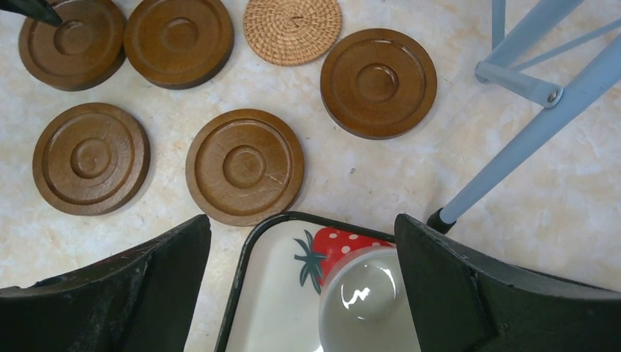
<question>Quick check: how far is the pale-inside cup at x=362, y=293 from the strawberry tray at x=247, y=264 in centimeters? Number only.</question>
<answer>10.3</answer>
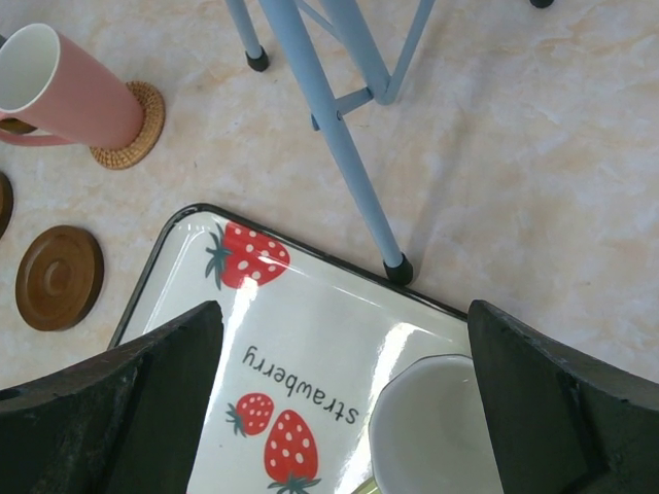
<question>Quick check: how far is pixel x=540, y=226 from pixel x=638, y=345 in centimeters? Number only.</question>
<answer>9.9</answer>
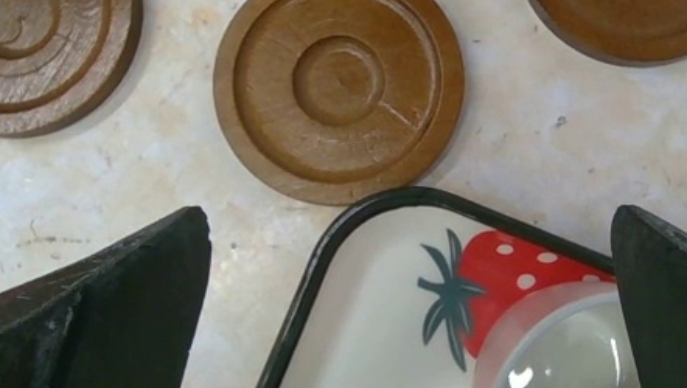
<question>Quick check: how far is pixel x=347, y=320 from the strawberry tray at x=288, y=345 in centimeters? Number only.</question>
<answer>2.6</answer>
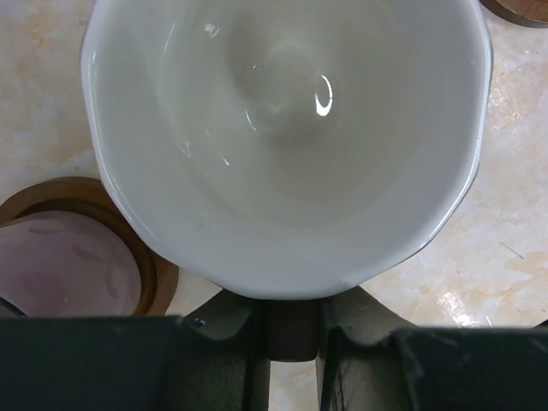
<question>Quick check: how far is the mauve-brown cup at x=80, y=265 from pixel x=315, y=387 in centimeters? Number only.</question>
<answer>17.1</answer>
